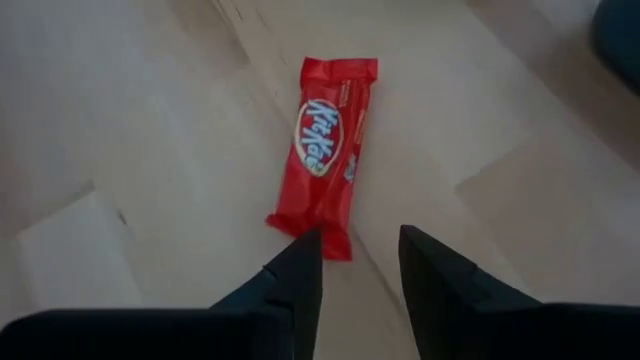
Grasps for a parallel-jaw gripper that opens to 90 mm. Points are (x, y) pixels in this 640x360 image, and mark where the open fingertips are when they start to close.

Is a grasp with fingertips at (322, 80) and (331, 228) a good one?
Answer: No

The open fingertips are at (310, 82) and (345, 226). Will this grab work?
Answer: No

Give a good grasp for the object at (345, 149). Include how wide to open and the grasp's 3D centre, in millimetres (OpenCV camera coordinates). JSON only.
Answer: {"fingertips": [[269, 144], [384, 161]], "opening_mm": 52, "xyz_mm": [2, -13, 146]}

